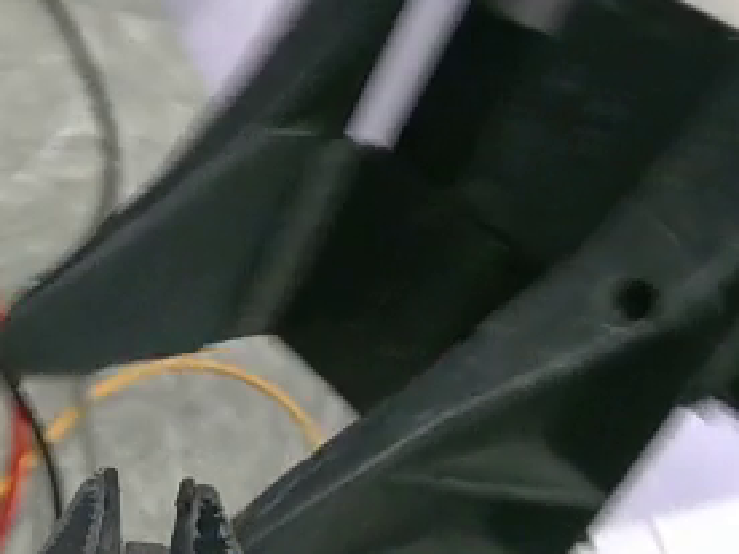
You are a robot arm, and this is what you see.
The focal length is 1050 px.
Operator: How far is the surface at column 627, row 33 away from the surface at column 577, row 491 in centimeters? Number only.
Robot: 7.9
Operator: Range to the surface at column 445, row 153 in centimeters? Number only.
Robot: 21.5
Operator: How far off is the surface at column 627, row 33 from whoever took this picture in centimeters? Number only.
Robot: 19.2
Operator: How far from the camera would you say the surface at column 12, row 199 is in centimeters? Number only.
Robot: 58.3
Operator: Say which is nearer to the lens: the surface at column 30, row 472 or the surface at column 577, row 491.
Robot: surface at column 577, row 491
